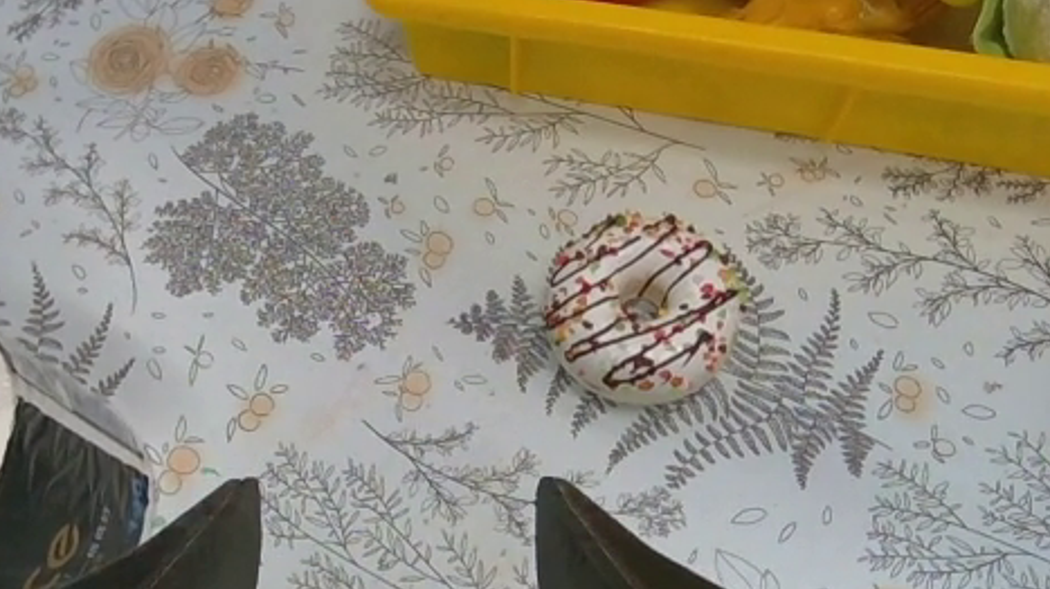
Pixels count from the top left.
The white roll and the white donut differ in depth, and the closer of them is the white roll.
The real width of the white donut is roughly 6 centimeters.
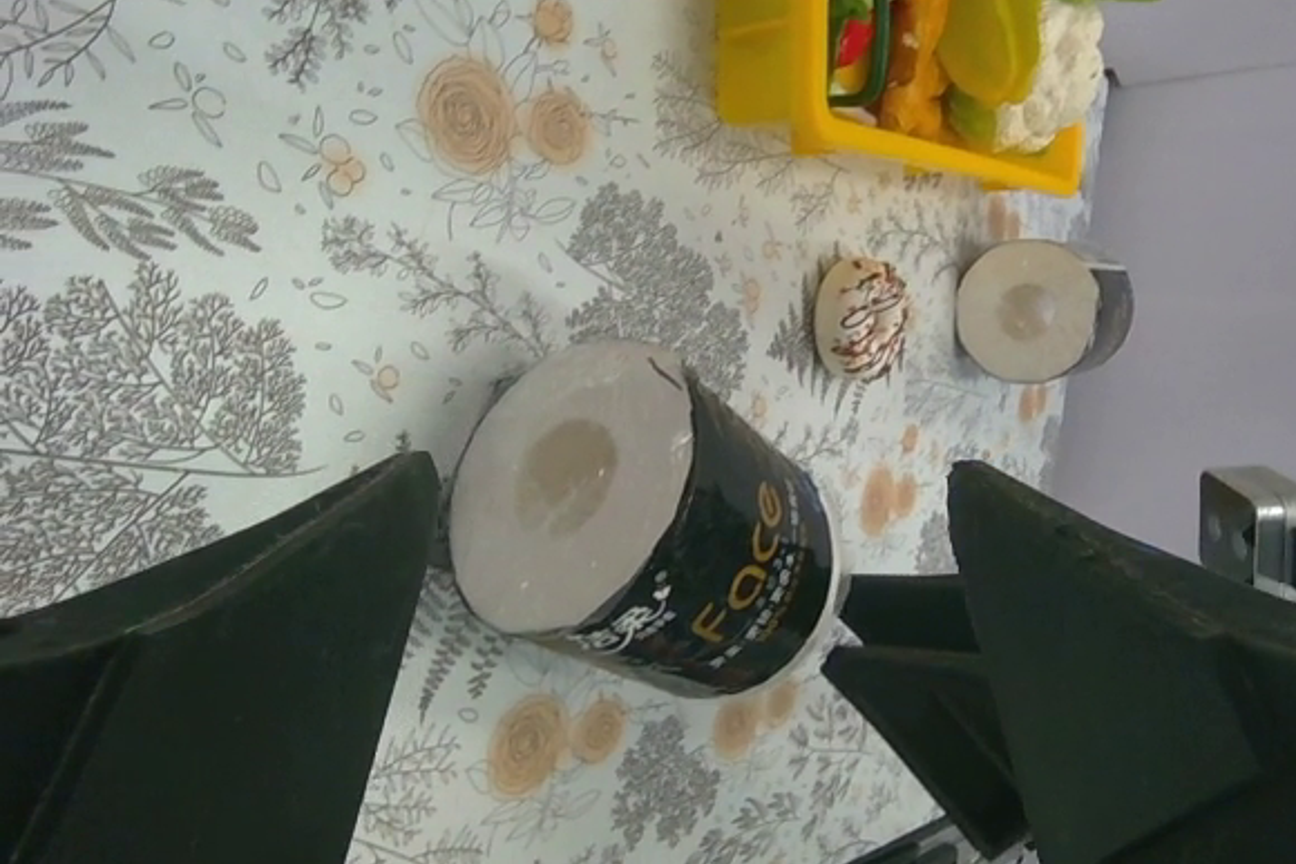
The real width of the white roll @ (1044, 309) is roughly 12 centimeters.
